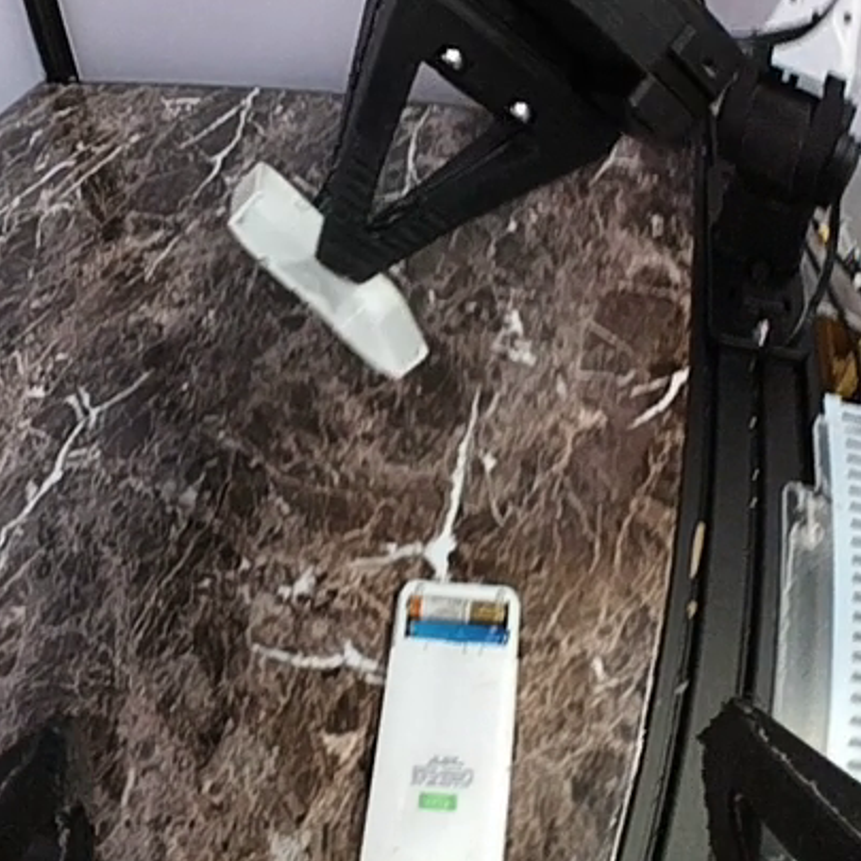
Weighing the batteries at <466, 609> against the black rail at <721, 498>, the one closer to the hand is the batteries.
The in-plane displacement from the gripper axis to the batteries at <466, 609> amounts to 0.033 m to the right and 0.133 m down.
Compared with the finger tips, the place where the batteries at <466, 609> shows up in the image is higher.
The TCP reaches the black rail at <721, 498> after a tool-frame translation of 0.172 m to the right, 0.115 m down and 0.231 m forward.
